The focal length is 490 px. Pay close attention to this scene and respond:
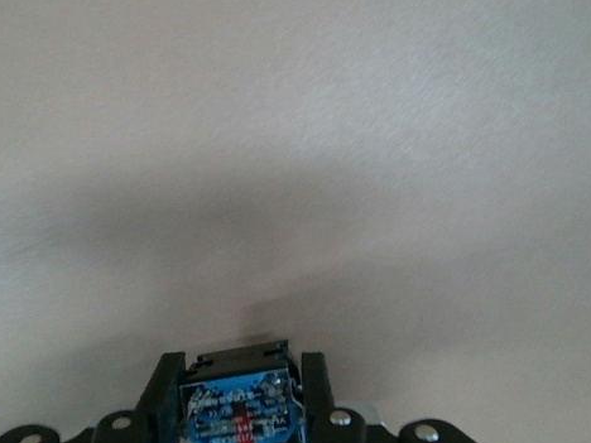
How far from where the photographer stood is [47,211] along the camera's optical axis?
0.579 ft

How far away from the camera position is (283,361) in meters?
0.15

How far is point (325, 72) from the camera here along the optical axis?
172mm

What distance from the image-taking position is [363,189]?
0.18 meters

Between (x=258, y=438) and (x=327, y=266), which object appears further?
(x=327, y=266)

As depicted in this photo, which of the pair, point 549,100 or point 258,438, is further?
point 549,100

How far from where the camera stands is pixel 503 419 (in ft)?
0.61

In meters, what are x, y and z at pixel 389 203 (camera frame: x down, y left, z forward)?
(-0.007, -0.034, 0.177)

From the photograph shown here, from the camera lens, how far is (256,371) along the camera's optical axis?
14.8 centimetres

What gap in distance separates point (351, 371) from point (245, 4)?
0.455 ft

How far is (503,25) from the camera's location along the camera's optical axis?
0.17 meters

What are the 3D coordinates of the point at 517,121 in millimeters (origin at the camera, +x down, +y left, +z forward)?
(-35, -78, 174)

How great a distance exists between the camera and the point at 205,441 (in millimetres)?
145

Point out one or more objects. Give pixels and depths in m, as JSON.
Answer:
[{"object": "button", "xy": [241, 410], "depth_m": 0.146}]

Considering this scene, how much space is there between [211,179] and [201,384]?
0.07 metres

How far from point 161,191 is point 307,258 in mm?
59

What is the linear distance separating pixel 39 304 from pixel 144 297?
40 millimetres
